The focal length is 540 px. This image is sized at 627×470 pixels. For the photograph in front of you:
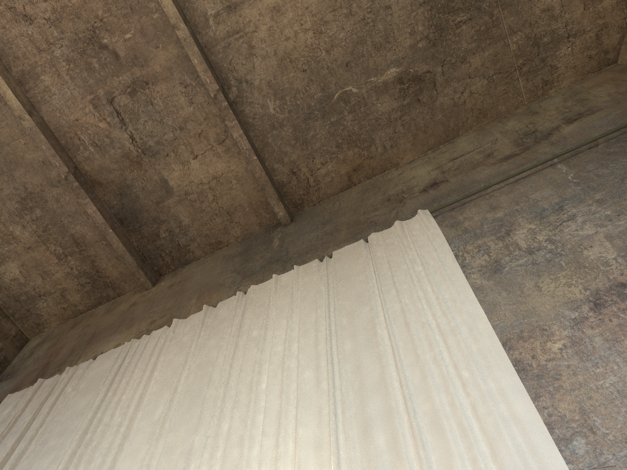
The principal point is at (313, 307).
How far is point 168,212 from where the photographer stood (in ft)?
34.8

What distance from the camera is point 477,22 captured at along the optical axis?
29.4ft

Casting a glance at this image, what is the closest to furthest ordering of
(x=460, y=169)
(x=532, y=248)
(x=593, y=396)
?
(x=593, y=396), (x=532, y=248), (x=460, y=169)

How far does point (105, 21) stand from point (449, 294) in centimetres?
749

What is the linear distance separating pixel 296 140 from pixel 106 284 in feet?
16.6

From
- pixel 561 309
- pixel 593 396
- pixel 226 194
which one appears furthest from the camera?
pixel 226 194

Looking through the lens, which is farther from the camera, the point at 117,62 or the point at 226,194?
the point at 226,194

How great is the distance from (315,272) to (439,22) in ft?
16.2

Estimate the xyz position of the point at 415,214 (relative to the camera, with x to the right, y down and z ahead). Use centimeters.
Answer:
(152, -139, 804)

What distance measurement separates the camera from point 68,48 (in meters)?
9.14

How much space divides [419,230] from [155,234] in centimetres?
590

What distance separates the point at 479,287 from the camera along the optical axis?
227 inches

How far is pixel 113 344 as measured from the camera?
372 inches

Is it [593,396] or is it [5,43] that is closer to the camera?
[593,396]

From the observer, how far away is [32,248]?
1100 cm

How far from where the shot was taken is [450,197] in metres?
7.93

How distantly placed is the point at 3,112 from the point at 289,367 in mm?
7729

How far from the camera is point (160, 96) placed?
954cm

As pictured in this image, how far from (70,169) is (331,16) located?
5.38 m

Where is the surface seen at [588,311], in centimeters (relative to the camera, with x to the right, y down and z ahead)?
(241, 4, 472)

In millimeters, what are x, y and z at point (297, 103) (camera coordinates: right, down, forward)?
(-289, -3639, 9595)

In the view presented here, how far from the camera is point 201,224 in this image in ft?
35.2
